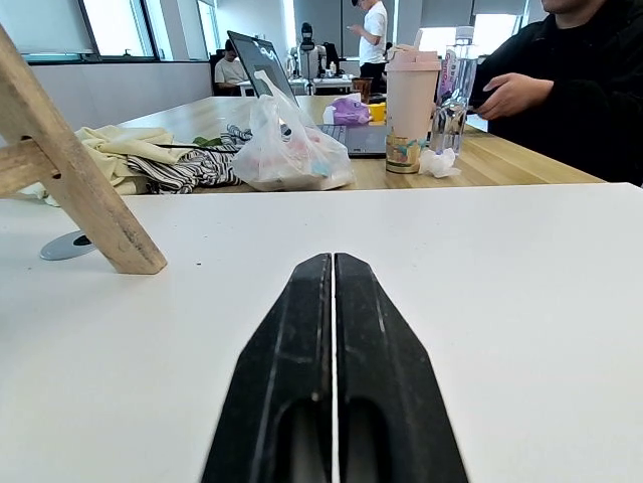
From the viewpoint of this photo, point (153, 265) is 26.9 cm away.
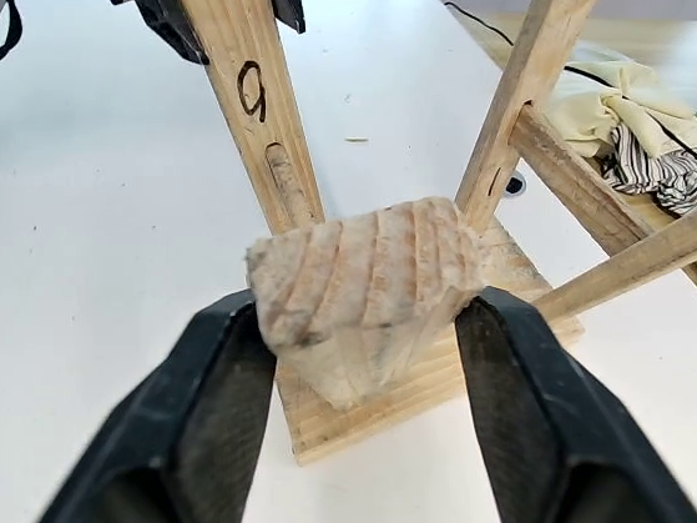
From the viewpoint of this photo, point (535, 333) is 6.9 cm away.
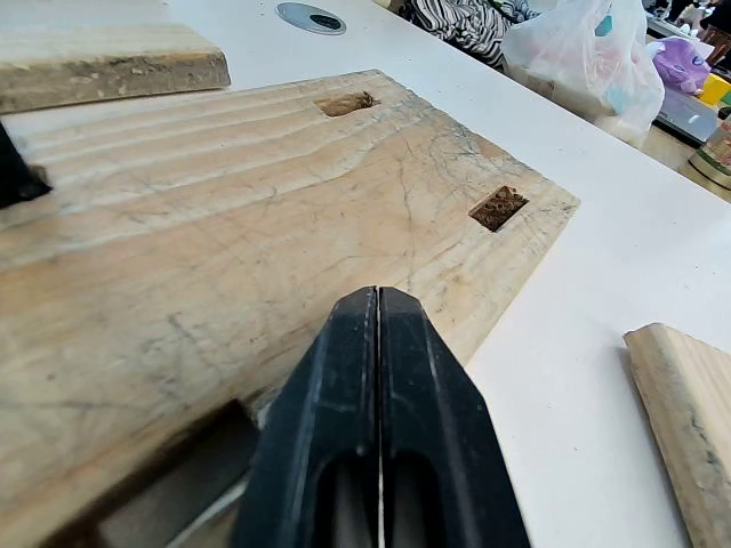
From the viewpoint of this photo, point (189, 491) is 7.8 cm away.
